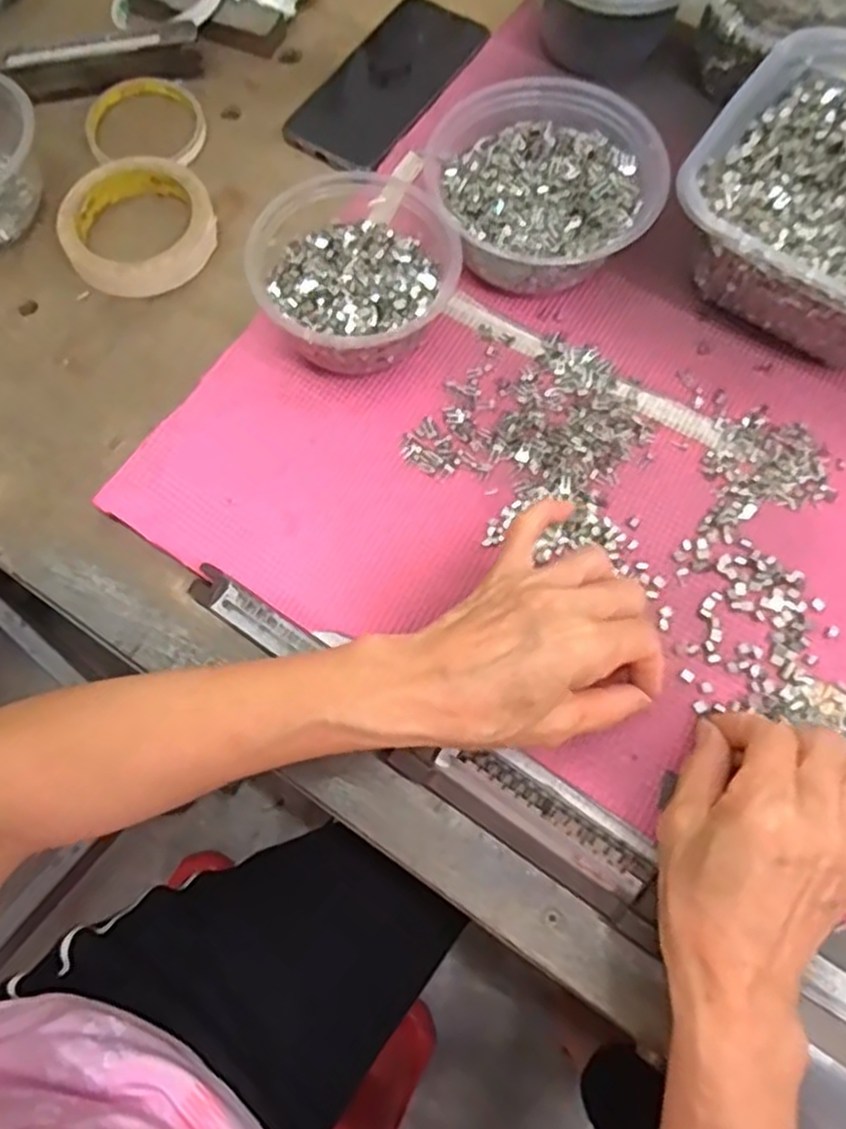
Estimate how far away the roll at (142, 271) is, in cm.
50.4
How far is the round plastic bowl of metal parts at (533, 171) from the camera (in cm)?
46.8
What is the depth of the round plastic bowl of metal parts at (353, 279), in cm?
45.0
